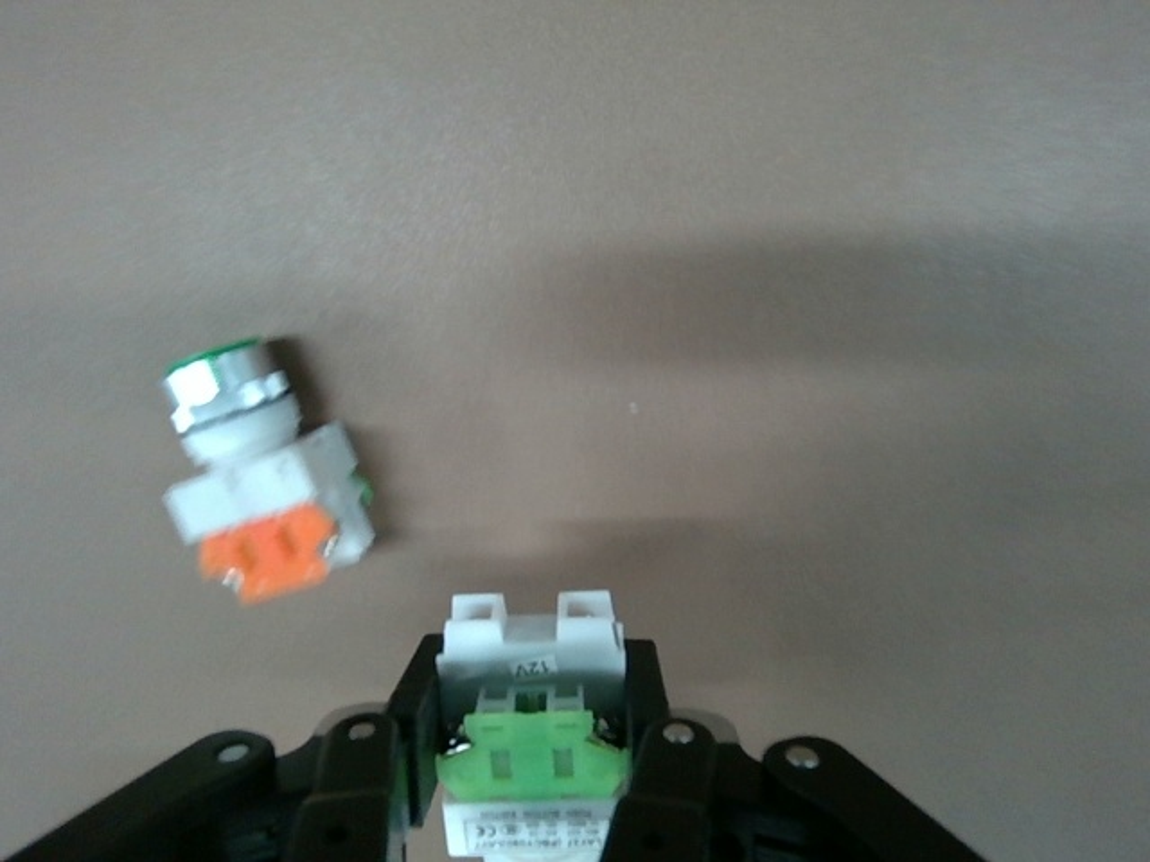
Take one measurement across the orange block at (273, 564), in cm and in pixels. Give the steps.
True span ≈ 2.0 cm
Edges: (259, 520), (283, 594)
Span in pixels = √((283 - 259)² + (594 - 520)²) = 78 px
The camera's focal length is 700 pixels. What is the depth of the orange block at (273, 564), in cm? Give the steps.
Depth = focal length · true span / span in pixels = 700 · 2.0 / 78 = 17.9 cm
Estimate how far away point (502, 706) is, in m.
0.134
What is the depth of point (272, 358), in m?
0.187
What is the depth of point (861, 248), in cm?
17.3
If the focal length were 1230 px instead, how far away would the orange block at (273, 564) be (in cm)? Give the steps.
Depth = focal length · true span / span in pixels = 1230 · 2.0 / 78 = 31.5 cm
